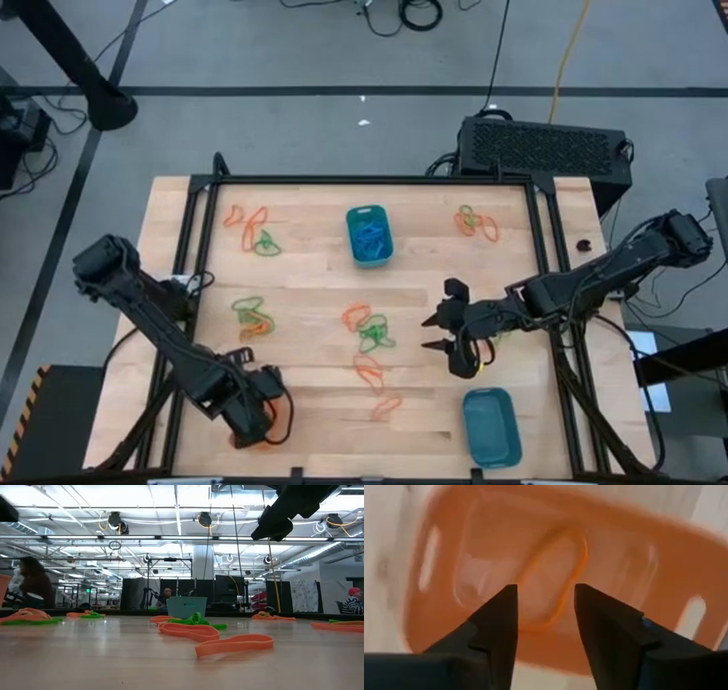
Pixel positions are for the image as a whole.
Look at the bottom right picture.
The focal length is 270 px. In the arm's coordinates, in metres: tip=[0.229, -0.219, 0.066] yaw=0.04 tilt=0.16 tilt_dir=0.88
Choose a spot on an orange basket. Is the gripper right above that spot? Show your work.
Orange basket: pixel (642, 578)
Where the gripper would land: (525, 556)
Gap right in the picture ≈ 0.080 m
Gap up in the picture ≈ -0.016 m
Picture right, in the arm's axes = (cos(yaw), sin(yaw)) = (cos(0.04), sin(0.04)) = (0.999, 0.040)
Picture up, in the arm's axes = (-sin(yaw), cos(yaw)) = (-0.040, 0.999)
Move = gap right × picture right + gap up × picture up = 0.080 × (0.999, 0.040) + (-0.016) × (-0.040, 0.999) = (0.081, -0.013) m
New position = tip + move = (0.229, -0.219) + (0.081, -0.013) = (0.310, -0.232) m
Distance to move = √(0.081² + (-0.013)²) = 0.082 m
Lined up (within 0.02 m)? 0.082 ≥ 0.02, so no
